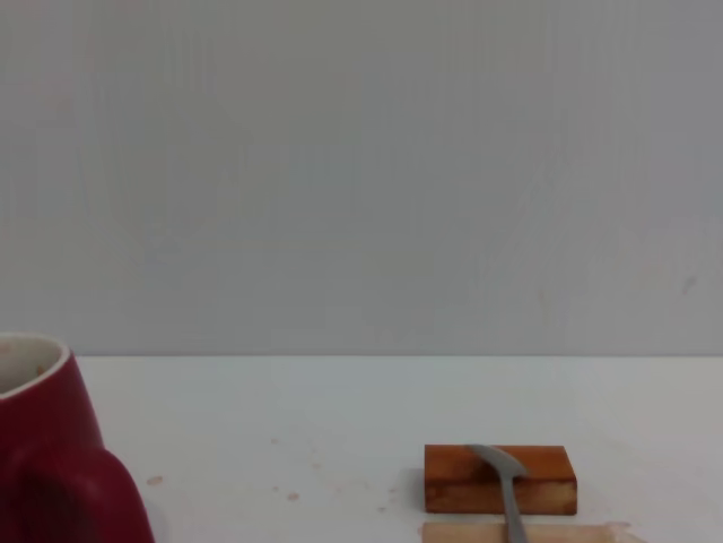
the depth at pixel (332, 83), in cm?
40.1
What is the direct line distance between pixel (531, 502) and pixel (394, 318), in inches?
7.3
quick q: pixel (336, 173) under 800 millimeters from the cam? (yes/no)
yes
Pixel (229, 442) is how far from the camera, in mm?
344
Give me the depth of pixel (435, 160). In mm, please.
410
